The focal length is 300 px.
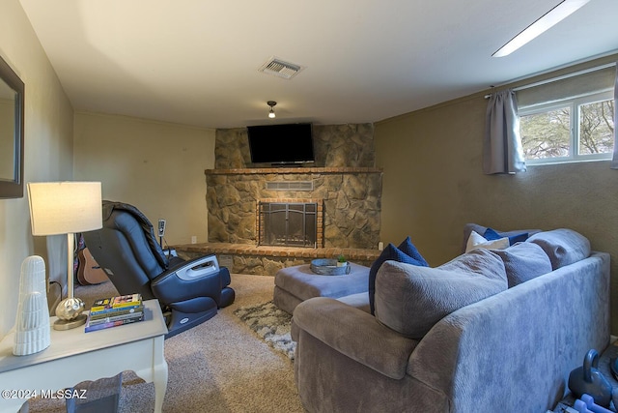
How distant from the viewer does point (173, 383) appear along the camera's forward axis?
1872 mm

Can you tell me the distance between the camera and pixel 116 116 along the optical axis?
4168mm

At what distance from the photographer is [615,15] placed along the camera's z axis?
6.12 ft

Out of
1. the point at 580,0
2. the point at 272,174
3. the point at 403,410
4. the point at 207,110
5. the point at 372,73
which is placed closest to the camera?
the point at 403,410

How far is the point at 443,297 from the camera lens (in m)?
1.13

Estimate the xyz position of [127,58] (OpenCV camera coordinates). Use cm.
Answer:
(-146, -119, 241)

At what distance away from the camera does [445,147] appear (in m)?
3.60

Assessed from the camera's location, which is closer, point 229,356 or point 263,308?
point 229,356

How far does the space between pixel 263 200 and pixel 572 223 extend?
3.71 m

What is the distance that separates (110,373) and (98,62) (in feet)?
7.95

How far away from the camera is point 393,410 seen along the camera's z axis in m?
1.13

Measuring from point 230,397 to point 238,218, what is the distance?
334 cm

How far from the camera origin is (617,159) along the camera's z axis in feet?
7.51

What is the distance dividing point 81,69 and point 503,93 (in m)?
3.92

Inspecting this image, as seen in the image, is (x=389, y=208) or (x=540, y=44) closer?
(x=540, y=44)

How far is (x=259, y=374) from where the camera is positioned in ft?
6.41

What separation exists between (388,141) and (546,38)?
7.50ft

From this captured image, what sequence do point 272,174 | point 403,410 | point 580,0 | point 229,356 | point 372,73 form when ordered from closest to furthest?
point 403,410 < point 580,0 < point 229,356 < point 372,73 < point 272,174

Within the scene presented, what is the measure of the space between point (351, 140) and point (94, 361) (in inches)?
159

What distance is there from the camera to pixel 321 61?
8.06 ft

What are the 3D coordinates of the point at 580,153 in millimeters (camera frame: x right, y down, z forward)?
(2339, -457, 2578)

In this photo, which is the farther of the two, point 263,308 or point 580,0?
point 263,308

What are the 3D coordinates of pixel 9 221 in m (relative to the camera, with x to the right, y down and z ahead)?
(-1.59, 0.08, 1.59)
